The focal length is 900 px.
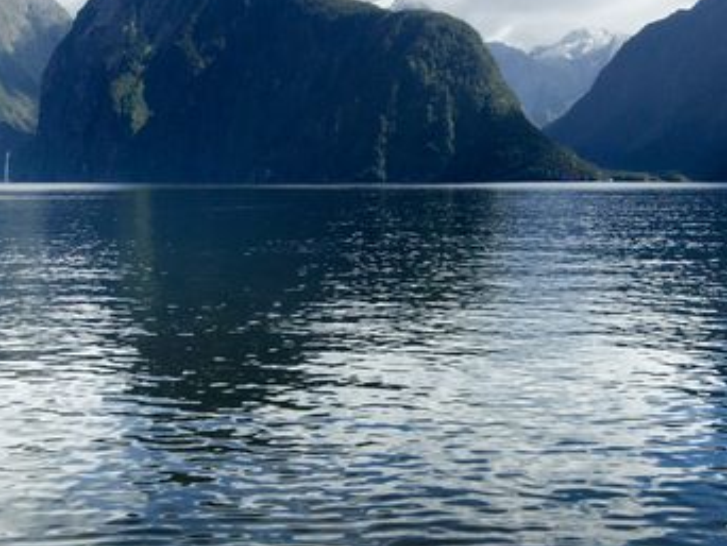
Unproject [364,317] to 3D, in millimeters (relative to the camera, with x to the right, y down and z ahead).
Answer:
(71, 2078, 41030)

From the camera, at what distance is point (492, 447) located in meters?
21.5

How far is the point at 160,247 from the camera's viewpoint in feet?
260

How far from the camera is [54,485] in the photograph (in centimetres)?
1894

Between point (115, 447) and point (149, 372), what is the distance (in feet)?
26.9

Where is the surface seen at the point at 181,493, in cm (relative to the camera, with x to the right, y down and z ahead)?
(-374, 458, 1848)

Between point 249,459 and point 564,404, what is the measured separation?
961 cm

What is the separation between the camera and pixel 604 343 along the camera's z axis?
34.3m

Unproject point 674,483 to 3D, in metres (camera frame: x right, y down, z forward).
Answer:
(6.75, 4.56, 19.09)

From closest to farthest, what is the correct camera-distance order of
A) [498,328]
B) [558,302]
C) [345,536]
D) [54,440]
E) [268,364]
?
1. [345,536]
2. [54,440]
3. [268,364]
4. [498,328]
5. [558,302]

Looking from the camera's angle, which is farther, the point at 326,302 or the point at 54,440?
the point at 326,302

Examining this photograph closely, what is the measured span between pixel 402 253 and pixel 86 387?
156 feet

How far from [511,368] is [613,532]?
1360 centimetres

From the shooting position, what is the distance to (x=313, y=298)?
4732cm

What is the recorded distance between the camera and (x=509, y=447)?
21.5 m

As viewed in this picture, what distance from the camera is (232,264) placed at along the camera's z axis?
64435 mm

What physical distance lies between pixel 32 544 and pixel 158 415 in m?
8.56

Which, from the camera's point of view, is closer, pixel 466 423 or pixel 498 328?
pixel 466 423

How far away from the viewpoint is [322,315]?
41686 mm

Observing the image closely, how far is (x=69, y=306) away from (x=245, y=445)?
2556 cm

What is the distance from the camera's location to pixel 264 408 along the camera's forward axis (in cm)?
2511

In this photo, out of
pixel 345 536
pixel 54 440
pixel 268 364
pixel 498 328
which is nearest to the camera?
pixel 345 536
